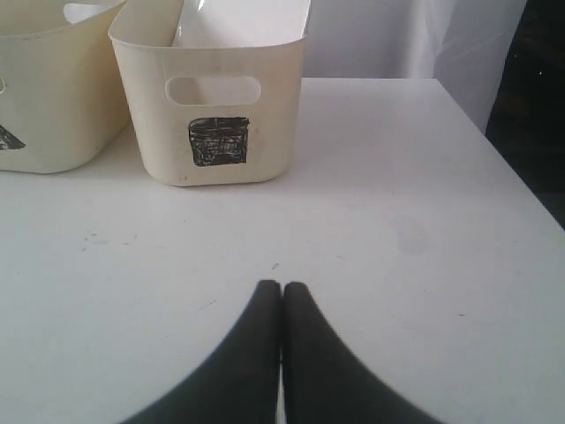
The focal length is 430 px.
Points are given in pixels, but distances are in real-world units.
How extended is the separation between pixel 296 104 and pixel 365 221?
12.5 cm

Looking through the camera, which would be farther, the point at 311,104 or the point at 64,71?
the point at 311,104

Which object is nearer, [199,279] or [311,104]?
[199,279]

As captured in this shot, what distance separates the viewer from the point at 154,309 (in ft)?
1.04

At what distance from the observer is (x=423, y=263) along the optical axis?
14.07 inches

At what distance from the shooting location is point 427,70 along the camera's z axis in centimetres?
73.1

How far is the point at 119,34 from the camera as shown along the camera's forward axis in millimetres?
408

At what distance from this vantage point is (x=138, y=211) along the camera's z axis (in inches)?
16.09

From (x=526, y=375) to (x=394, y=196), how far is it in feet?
0.64

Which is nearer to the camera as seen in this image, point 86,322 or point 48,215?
point 86,322

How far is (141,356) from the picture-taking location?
28.6 cm

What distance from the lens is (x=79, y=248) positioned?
369 millimetres

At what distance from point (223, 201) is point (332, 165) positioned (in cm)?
12.9

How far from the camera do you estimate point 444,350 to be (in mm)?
292

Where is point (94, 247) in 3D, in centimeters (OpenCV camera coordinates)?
(-15.1, 4.4, 37.0)

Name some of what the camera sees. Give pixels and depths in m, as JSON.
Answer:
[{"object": "square bin", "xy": [213, 106], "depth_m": 0.385}, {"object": "triangle bin", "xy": [43, 88], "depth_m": 0.413}]

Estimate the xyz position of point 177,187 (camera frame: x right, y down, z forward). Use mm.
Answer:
(-101, -6, 444)

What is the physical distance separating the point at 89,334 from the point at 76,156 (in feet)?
0.75
